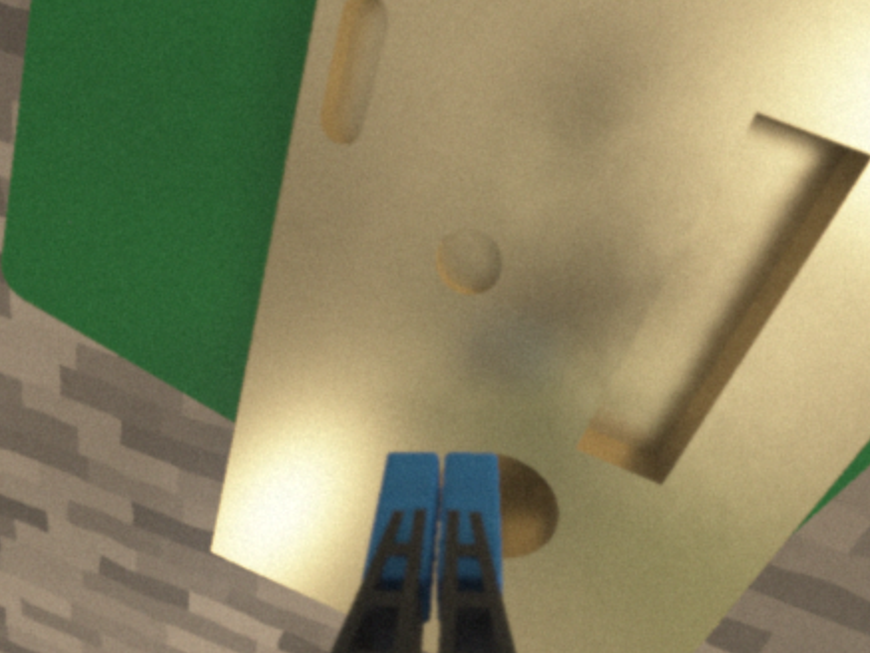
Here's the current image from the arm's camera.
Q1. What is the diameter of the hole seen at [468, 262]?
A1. 1.5 centimeters.

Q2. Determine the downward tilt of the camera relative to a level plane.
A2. 62 deg.

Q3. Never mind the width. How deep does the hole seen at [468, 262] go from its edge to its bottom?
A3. 0.4 centimeters.

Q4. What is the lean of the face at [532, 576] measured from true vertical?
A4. 90 deg.

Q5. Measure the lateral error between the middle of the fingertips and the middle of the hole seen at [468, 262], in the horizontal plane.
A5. 3.6 centimeters.

